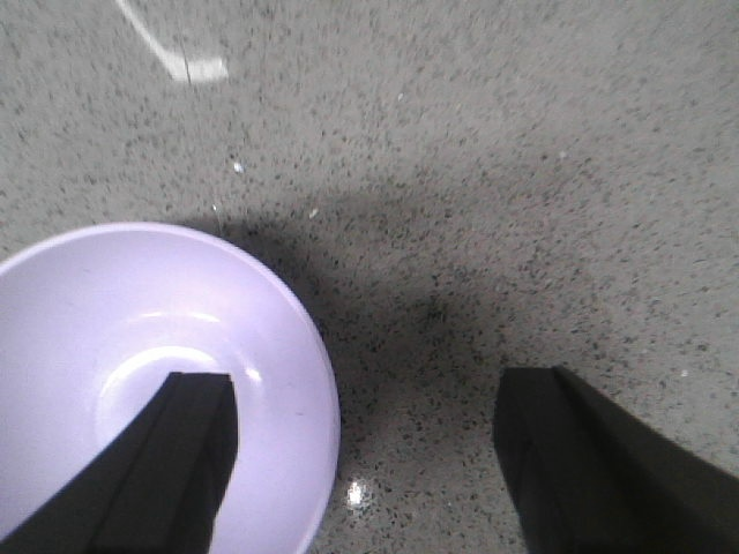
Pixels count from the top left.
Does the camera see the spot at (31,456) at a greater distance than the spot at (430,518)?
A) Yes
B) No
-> B) No
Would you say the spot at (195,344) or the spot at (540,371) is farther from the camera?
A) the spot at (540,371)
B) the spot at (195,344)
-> B) the spot at (195,344)
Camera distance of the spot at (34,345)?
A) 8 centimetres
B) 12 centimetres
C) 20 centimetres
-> C) 20 centimetres
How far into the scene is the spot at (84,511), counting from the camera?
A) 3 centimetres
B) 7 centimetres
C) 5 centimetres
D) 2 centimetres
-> B) 7 centimetres
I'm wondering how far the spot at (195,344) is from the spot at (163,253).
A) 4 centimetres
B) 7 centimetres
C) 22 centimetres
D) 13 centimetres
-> A) 4 centimetres
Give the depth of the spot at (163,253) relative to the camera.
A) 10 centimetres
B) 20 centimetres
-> B) 20 centimetres
